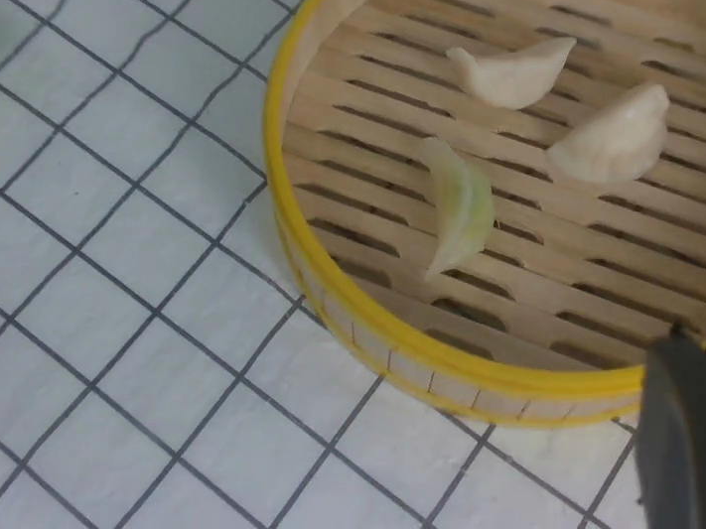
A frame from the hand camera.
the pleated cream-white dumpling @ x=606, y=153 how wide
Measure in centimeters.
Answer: To grasp the pleated cream-white dumpling @ x=606, y=153, the gripper must open about 4.7 cm.
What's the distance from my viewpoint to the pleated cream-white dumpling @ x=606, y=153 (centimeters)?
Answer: Along the camera's viewing axis, the pleated cream-white dumpling @ x=606, y=153 is 37.6 cm out.
